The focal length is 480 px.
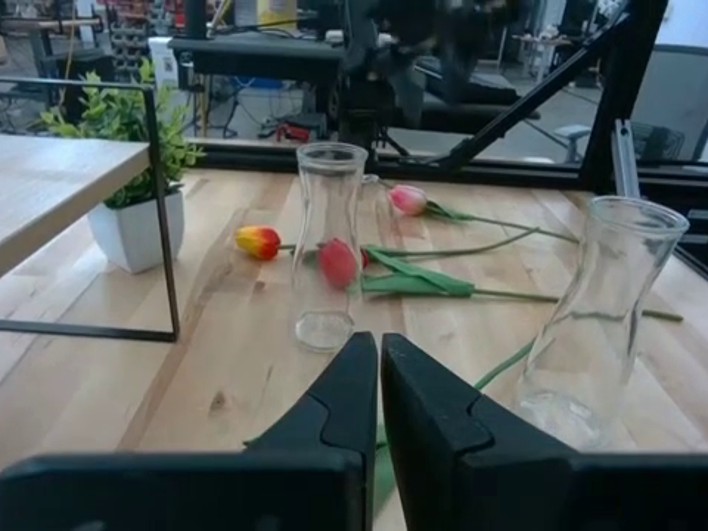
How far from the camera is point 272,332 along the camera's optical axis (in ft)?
1.217

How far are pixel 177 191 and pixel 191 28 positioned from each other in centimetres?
75.5

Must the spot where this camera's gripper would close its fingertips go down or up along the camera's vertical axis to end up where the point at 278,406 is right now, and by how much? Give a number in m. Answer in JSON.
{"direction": "down", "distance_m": 0.070}

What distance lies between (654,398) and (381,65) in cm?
37.8

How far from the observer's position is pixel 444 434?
0.207 ft

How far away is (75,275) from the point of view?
0.423 m

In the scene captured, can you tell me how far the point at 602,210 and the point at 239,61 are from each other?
960 mm

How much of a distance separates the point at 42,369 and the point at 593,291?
0.352 m

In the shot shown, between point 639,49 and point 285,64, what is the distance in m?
0.668

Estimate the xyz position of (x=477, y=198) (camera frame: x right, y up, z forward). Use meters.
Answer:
(0.171, 0.094, 0.674)

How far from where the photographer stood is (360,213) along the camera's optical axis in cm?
59.6

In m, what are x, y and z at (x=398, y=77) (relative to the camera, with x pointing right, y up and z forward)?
(0.044, 0.186, 0.476)

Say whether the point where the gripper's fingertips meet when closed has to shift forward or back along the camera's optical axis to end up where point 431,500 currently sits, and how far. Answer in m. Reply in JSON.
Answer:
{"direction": "back", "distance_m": 0.040}

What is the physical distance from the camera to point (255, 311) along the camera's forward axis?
39.4 cm

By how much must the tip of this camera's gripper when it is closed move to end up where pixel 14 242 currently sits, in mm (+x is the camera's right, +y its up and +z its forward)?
(-132, 29, 62)

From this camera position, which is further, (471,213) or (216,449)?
(471,213)

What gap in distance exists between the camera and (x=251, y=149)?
752 millimetres

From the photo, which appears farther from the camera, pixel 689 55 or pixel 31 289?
pixel 689 55

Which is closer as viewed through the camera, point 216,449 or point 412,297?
point 216,449

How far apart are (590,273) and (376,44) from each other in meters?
0.332

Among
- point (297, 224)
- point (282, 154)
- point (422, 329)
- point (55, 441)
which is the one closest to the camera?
point (55, 441)

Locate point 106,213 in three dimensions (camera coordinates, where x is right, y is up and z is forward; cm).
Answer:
(-21.1, 4.5, 39.8)

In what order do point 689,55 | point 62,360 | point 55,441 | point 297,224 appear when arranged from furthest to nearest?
1. point 689,55
2. point 297,224
3. point 62,360
4. point 55,441

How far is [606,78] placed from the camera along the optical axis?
66.8cm

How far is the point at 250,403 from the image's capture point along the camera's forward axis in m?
0.304

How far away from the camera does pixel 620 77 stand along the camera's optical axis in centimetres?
65.7

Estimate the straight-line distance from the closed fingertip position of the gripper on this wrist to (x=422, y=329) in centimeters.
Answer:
28.6
